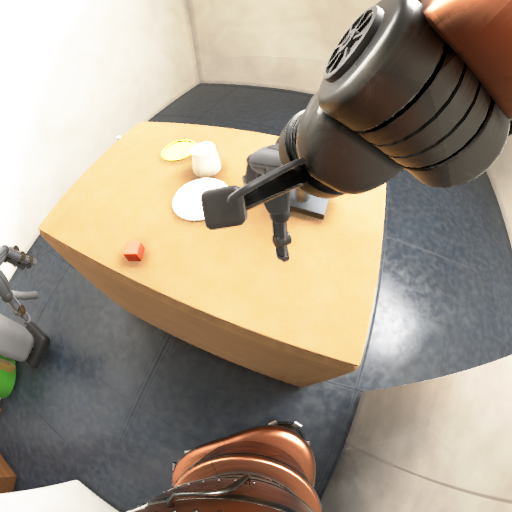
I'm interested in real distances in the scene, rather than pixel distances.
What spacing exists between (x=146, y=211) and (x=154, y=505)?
2.034 feet

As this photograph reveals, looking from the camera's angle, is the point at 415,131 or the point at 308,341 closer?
the point at 415,131

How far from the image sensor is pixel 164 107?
2.443 m

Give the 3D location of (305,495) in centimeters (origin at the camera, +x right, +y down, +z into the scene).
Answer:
(11.9, 57.7, 41.1)

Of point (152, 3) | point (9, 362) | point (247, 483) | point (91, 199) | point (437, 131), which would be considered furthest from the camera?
point (152, 3)

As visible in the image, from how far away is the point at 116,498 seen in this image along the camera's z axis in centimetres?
67.3

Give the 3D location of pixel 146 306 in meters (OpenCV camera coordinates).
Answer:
(-0.314, 0.145, 0.673)

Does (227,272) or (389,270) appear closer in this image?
(227,272)

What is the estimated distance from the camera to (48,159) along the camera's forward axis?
140.3 cm

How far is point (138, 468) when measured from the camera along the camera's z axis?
780mm

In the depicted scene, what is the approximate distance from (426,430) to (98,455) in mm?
1345

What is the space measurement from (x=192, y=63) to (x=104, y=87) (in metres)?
1.416

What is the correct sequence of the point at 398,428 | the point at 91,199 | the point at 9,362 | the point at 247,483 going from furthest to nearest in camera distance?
the point at 9,362, the point at 91,199, the point at 398,428, the point at 247,483

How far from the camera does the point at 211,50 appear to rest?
2364 mm

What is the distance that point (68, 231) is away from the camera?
1.927 ft

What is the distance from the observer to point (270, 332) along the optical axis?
43.7 centimetres

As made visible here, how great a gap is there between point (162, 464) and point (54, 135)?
2.245 metres

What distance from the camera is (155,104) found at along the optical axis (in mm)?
2291

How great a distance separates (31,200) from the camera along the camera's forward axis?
4.506 ft

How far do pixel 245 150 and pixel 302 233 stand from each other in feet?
1.131

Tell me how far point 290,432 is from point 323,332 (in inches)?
20.49

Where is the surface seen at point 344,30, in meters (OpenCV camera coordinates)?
(0.880, -2.242, 1.713)

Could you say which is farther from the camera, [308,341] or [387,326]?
[387,326]
